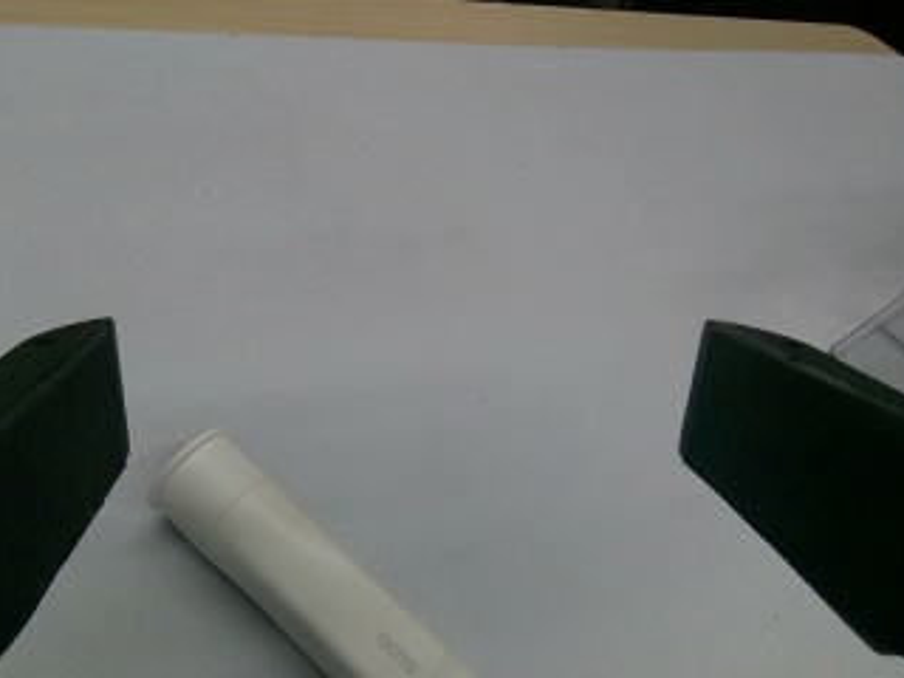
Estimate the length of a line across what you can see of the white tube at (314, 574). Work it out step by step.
True size ≈ 2.4 cm
Opposite edges: (271, 619), (340, 548)
Size in pixels = √((340 - 271)² + (619 - 548)²) = 99 px
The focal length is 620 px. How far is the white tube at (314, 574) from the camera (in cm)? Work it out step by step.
Distance from the camera = focal length · true size / size in pixels = 620 · 2.4 / 99 = 15.0 cm
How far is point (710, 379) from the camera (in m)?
0.090
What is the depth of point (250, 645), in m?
0.152
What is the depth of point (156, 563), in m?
0.159
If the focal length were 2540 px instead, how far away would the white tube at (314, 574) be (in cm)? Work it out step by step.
Distance from the camera = focal length · true size / size in pixels = 2540 · 2.4 / 99 = 61.6 cm
